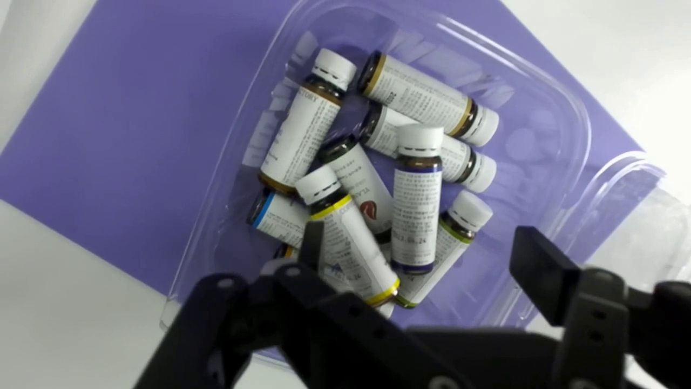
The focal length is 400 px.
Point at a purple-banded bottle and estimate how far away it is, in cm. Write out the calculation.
Pixel: (415, 215)
Endpoints: (411, 275), (422, 124)
Span in the image = sqrt((422 - 411)^2 + (275 - 124)^2) = 151 px
Physical span: about 8.2 cm
Distance = focal length * physical span / span in the image = 400 * 8.2 / 151 = 21.7 cm
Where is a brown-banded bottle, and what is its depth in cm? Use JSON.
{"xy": [303, 135], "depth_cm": 20.5}
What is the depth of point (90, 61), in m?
0.209
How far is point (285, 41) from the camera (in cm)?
21.5
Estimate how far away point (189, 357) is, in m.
0.084
